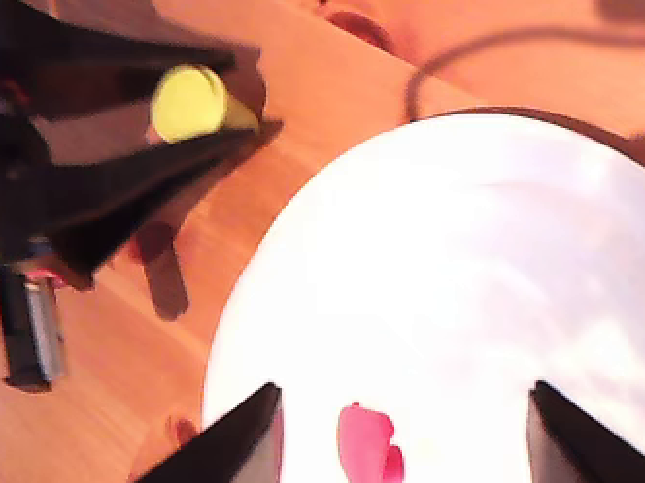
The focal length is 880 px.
1. Find the distance between pixel (230,33) and the camera. (in cm)
Around 36.1 centimetres
2. Kindly provide the distance between the dome seen at (535,338) and pixel (230,33). (in cm)
Around 17.7 centimetres
3. Of the dome seen at (535,338) and pixel (373,28), which has the smaller depth?
The dome seen at (535,338)
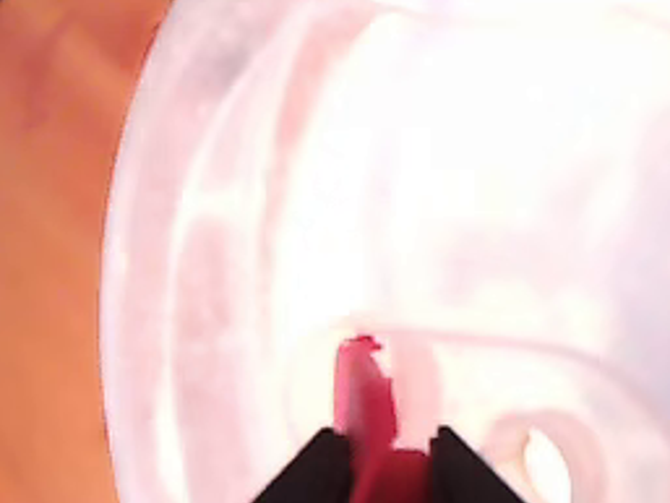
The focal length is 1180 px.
4. Find the distance between pixel (653,100) and the camera. (in cm)
Around 17.4 centimetres
5. Kindly provide the distance between pixel (32,441) and pixel (87,311). (in cm)
Around 5.0 centimetres
6. Of pixel (32,441) and pixel (428,246), which has the smaller depth?
Pixel (428,246)
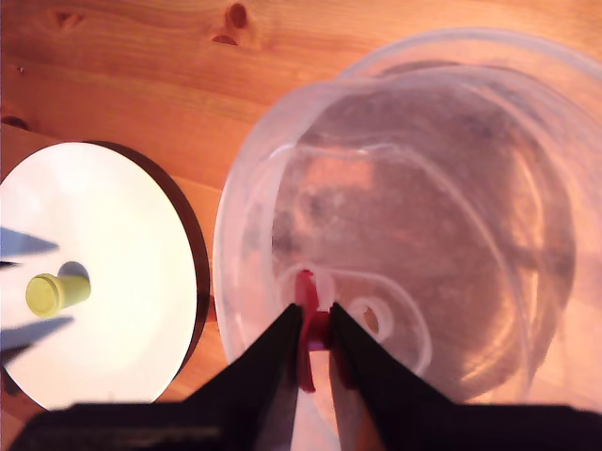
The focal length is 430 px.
7. Find the distance between the green coffee capsule seen at (49,293) and the camera. (in cm)
Around 28.8 centimetres
8. Kindly provide the distance between the green coffee capsule seen at (49,293) and the plastic dome seen at (422,215). (in cm)
Around 24.8 centimetres
9. Of pixel (556,177) and the white plate seen at (121,272), which has the smaller depth?
Pixel (556,177)
